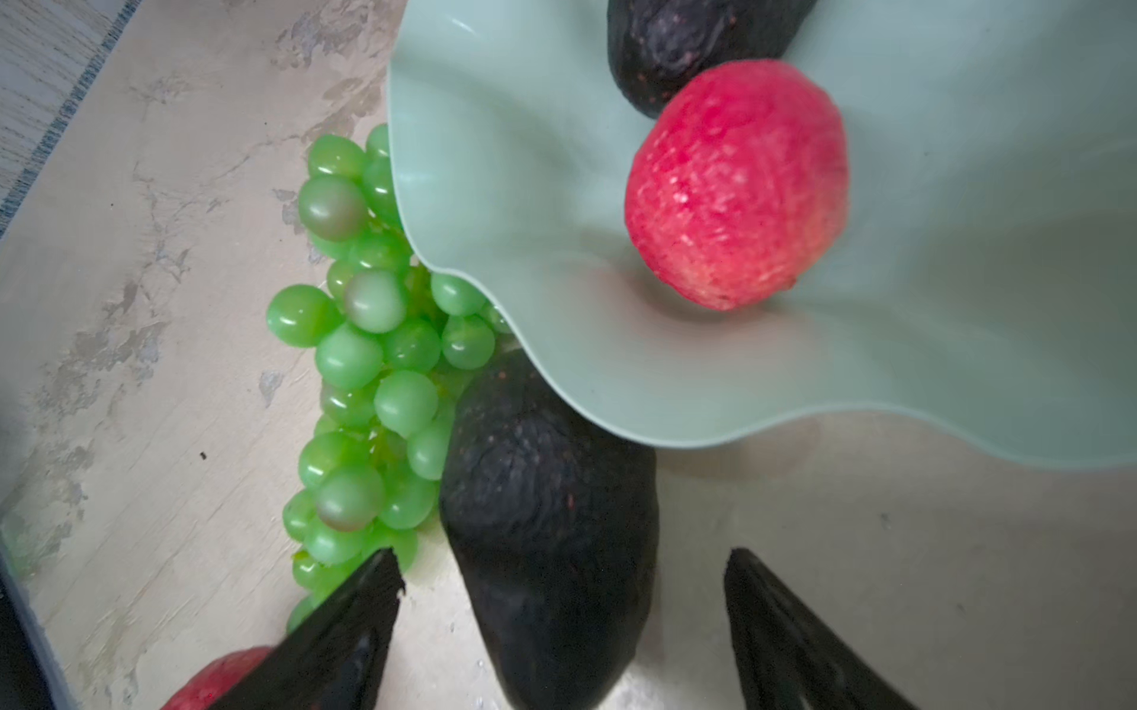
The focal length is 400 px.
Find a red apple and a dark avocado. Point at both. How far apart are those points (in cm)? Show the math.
Red apple: pixel (736, 203), depth ≈ 9.3 cm
Dark avocado: pixel (546, 504), depth ≈ 9.2 cm
Offset across the image ≈ 7.9 cm
Depth offset = 9.3 − 9.2 = 0.1 cm
Distance = √(offset across the image² + depth offset²) = √(7.9² + 0.1²) = 7.9 cm
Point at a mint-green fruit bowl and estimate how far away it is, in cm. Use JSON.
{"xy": [1032, 112], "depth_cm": 11.2}
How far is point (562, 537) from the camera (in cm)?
9.2
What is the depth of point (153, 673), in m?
0.188
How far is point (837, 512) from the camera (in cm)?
11.8
